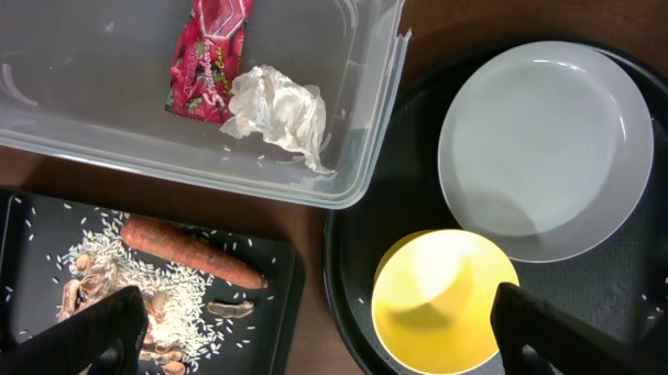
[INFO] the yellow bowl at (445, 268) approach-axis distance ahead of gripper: 18.3 centimetres.
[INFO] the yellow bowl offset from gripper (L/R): 11.2 centimetres to the right.
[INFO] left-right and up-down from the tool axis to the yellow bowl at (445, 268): 11.2 centimetres to the right; 14.3 centimetres down.
